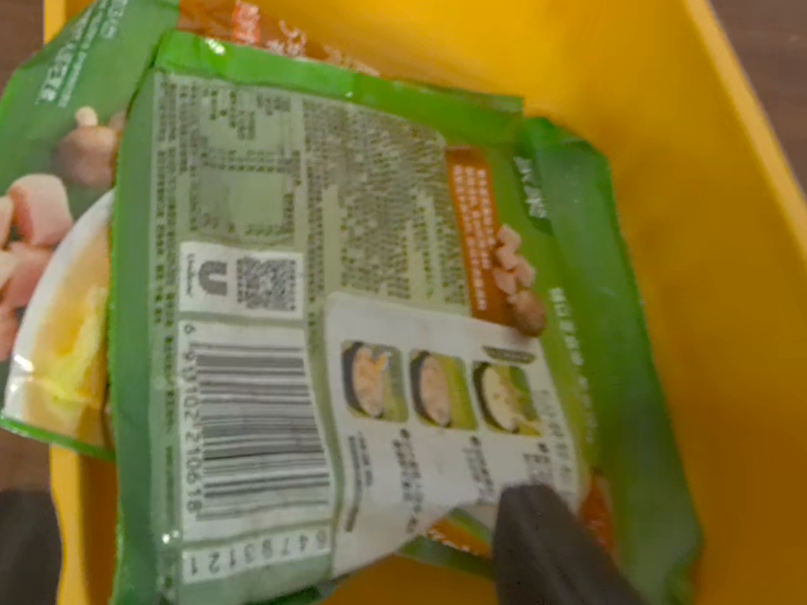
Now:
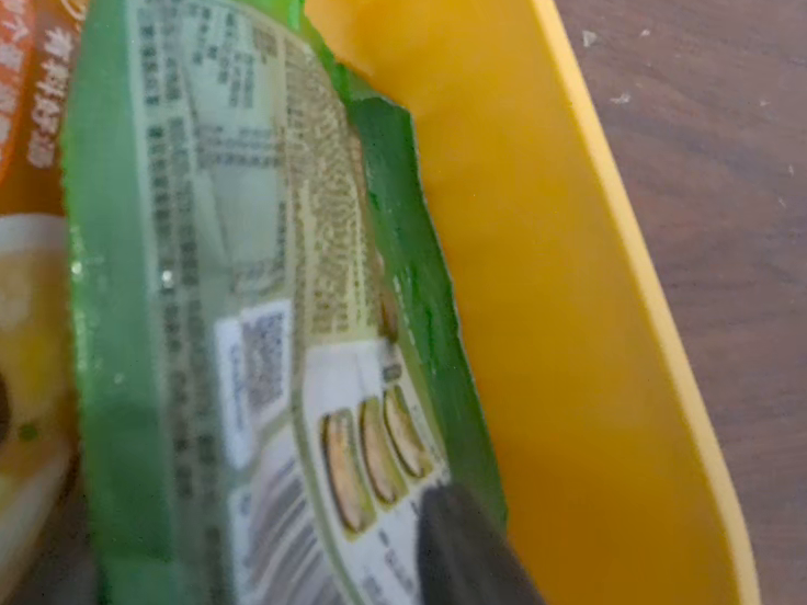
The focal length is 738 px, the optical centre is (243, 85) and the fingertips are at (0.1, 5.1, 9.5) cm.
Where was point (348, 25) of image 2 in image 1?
[558, 45]
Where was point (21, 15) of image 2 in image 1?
[251, 31]
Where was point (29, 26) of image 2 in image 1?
[255, 37]
